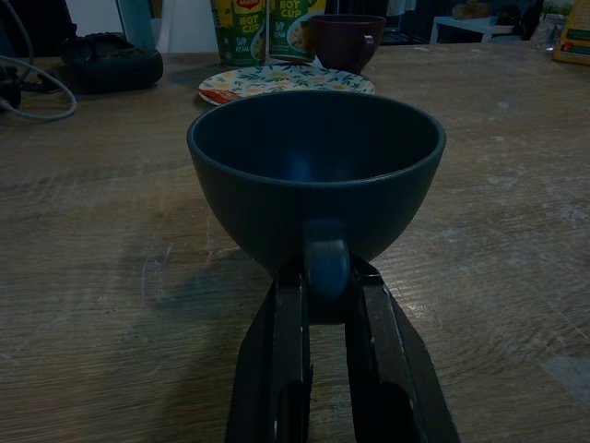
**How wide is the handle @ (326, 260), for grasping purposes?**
It's about 1.1 cm across.

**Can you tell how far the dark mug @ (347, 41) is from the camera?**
Estimated at 44.3 cm.

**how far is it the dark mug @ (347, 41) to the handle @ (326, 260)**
approx 42.3 cm

